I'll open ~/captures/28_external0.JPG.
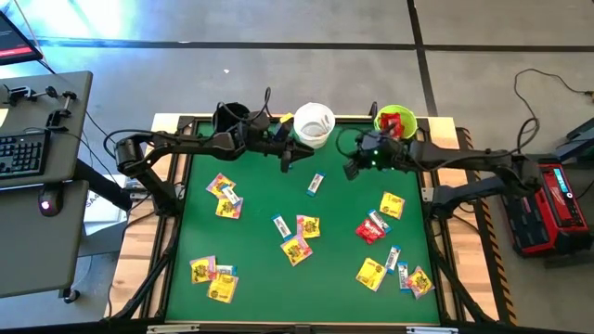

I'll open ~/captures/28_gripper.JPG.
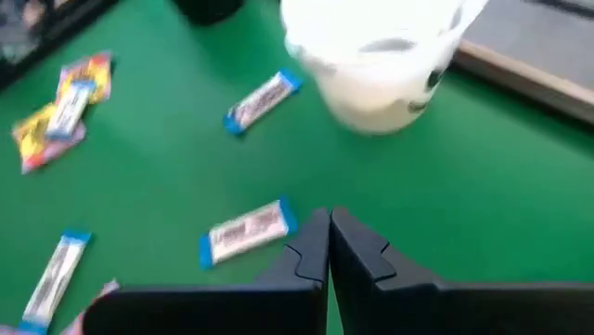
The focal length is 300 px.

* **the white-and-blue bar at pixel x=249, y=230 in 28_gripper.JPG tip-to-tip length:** 92 millimeters
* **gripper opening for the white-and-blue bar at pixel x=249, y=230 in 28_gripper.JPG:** 32 millimeters
